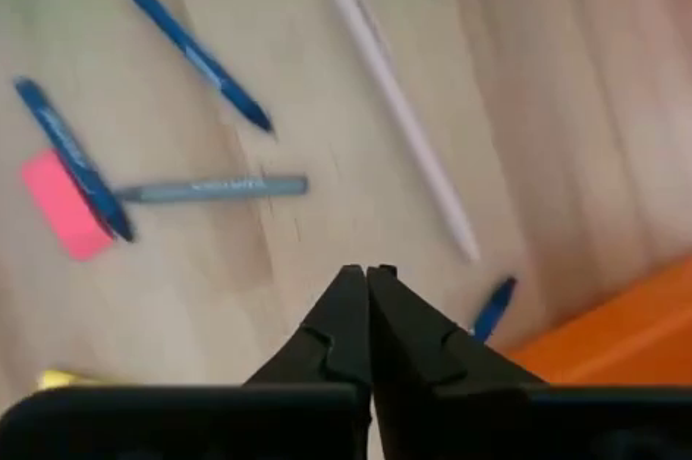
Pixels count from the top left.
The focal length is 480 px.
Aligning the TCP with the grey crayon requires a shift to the left.
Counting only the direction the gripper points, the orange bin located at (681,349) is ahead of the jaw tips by 7.3 cm.
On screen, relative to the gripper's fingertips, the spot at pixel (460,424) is lower.
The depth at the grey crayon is 21.2 cm.
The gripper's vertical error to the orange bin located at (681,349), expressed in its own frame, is 7.4 cm down.
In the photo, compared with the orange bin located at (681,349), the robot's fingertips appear higher.
